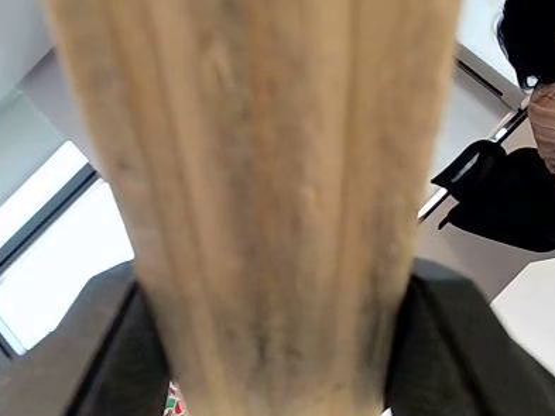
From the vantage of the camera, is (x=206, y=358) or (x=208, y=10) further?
(x=206, y=358)

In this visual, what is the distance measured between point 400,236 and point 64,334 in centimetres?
5.3

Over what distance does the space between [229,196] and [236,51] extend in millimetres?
19

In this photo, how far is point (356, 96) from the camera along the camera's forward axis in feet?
0.19

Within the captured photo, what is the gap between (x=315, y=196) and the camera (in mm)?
61

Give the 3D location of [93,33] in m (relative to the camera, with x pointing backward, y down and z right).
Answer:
(-0.056, -0.022, -0.023)

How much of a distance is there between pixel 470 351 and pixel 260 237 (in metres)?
0.03

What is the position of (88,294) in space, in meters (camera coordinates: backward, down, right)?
(-0.070, 0.014, -0.032)

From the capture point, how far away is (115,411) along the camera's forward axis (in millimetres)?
60

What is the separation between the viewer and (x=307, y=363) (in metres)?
0.07

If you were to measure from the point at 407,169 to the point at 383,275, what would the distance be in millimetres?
17

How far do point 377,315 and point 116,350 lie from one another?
42 millimetres

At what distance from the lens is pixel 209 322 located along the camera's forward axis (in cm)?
7.0

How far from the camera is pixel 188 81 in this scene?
0.185ft

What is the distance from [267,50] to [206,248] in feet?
0.09

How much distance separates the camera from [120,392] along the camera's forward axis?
0.203 feet

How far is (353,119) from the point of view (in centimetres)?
5.9

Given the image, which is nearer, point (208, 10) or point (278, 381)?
point (208, 10)

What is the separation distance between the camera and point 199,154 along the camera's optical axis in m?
0.06

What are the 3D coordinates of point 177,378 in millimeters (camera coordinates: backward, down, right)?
(-82, 34, -20)
